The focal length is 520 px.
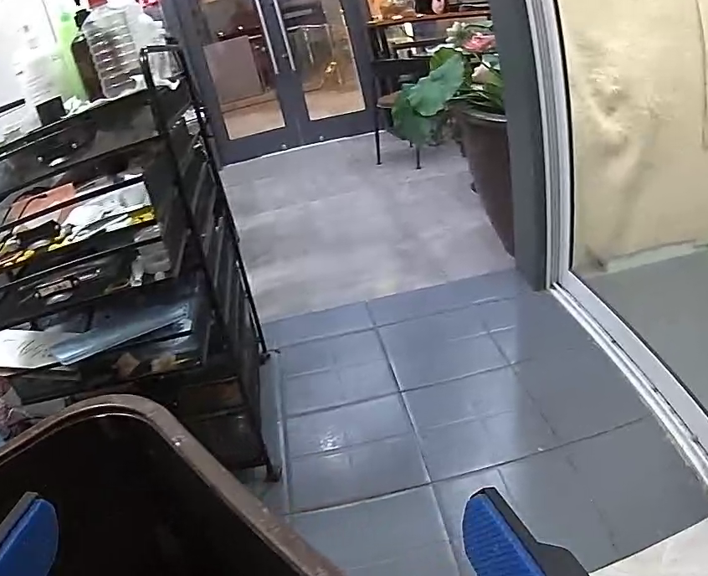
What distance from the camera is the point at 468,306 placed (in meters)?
1.562

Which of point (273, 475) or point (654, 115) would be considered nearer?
point (273, 475)

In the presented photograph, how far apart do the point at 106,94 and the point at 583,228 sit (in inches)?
49.43

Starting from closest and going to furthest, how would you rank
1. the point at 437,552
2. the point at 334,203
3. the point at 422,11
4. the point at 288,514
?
the point at 437,552 → the point at 288,514 → the point at 334,203 → the point at 422,11

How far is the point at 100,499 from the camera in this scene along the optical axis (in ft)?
1.041

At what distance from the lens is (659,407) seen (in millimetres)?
1028

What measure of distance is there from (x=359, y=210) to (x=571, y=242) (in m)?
1.375

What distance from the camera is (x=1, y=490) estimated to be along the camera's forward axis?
0.265m

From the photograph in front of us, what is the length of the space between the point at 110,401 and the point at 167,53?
27.84 inches

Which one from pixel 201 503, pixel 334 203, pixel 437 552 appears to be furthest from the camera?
pixel 334 203

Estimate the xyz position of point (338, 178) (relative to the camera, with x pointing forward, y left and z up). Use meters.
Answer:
(3.175, 0.083, 0.681)

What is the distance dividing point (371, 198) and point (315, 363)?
153.0 cm

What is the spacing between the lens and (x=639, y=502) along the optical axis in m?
0.842

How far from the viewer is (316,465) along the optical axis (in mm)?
1079

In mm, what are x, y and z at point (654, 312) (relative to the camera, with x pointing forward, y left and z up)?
(1238, -827, -38)

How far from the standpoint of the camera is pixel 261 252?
2325mm

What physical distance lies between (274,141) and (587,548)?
12.914 feet

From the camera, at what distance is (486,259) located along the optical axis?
1.951m

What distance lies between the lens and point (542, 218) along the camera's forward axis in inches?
56.02

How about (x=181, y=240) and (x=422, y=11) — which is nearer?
(x=181, y=240)

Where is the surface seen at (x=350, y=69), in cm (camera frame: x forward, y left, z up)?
(404.9, -2.8, 182.2)

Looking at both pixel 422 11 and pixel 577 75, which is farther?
pixel 422 11

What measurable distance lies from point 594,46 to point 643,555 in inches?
46.81
